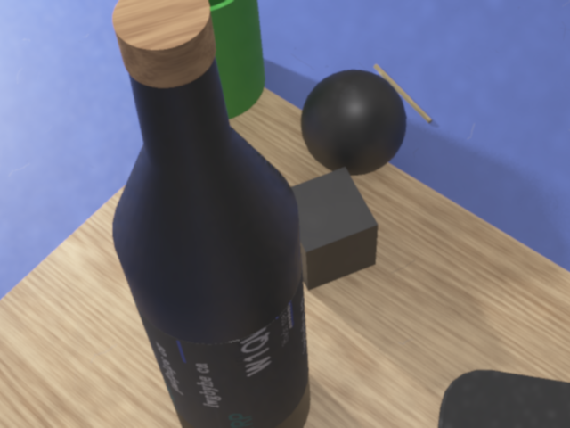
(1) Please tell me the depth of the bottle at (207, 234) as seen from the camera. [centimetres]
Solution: 34.8 cm
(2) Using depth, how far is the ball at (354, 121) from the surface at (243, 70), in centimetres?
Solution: 9.5 cm
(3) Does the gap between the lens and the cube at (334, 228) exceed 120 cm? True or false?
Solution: false
